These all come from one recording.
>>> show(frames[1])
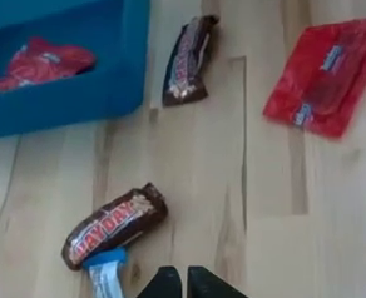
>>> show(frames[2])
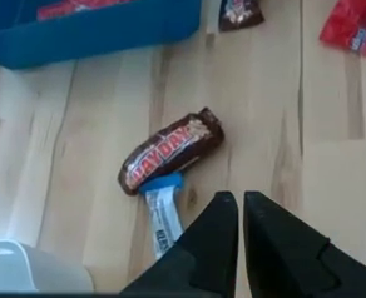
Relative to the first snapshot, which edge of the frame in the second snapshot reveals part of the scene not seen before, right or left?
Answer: left
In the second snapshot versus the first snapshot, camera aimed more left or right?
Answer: left
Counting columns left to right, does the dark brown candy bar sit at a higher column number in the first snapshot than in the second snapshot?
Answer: no
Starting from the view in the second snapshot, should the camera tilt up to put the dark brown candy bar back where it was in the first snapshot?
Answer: yes
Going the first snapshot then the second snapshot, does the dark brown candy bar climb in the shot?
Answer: yes
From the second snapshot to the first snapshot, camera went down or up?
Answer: up
